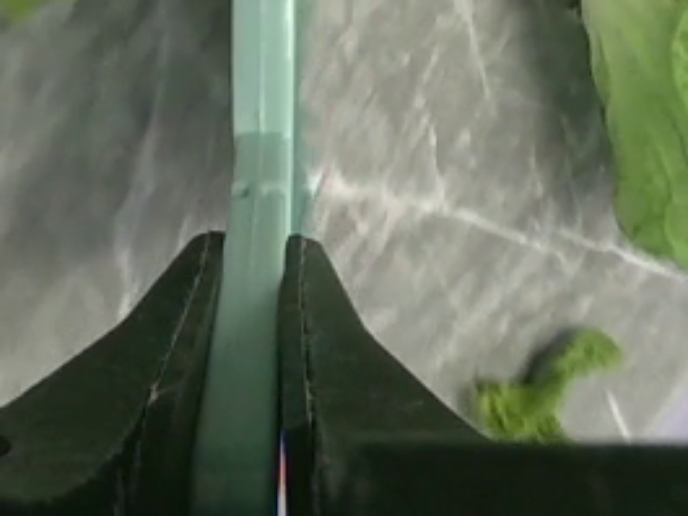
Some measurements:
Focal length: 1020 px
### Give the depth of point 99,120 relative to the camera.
25.1 cm

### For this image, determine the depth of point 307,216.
31.3 cm

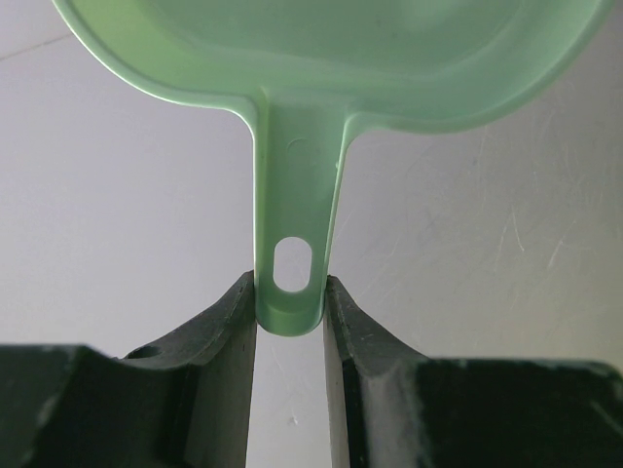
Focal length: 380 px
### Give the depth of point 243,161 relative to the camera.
34.1 cm

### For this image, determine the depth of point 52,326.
32.4 cm

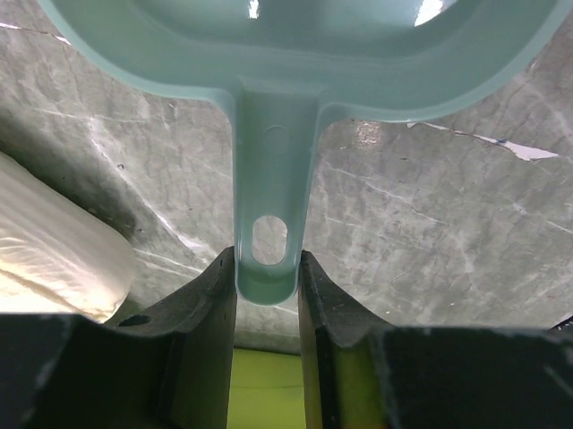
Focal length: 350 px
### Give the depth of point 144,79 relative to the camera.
10.4 cm

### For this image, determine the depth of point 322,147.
16.0 cm

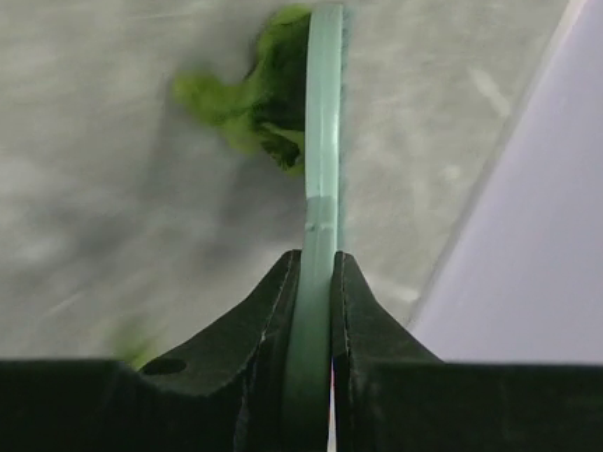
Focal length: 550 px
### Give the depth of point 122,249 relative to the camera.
24.9 cm

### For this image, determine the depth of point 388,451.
3.0 cm

